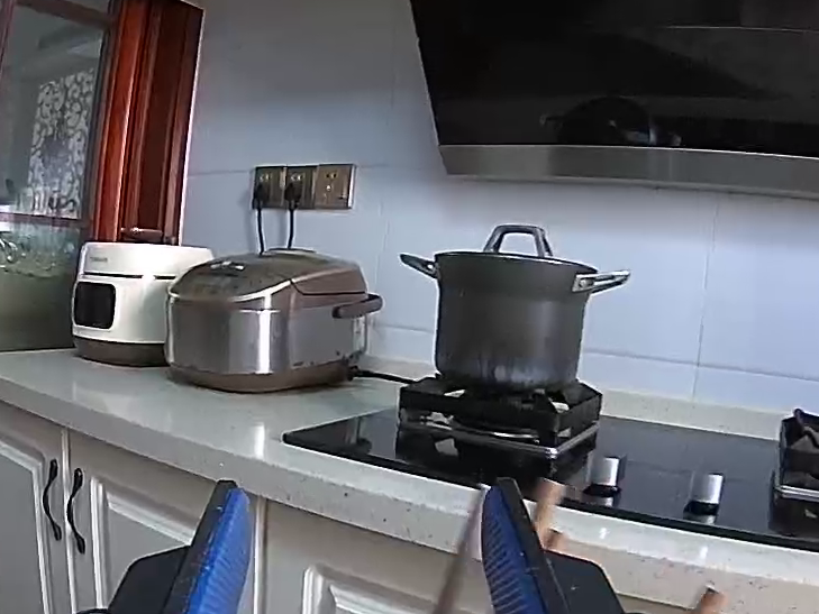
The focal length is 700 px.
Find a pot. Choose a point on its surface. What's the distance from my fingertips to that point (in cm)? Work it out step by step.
Where the fingertips would meet: at (370, 521), depth: about 12.9 cm
Pot: at (512, 314), depth: about 78.9 cm
Ahead = object depth - fingertip depth = 78.9 - 12.9 = 66.0 cm
Right of the fingertips: about 17.0 cm
Down from the fingertips: about -5.4 cm
Total distance = sqrt(ahead^2 + right^2 + down^2) = sqrt(66.0^2 + 17.0^2 + (-5.4)^2) = 68.4 cm
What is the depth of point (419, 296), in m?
1.255
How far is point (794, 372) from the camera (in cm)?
90.6
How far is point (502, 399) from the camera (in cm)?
80.2
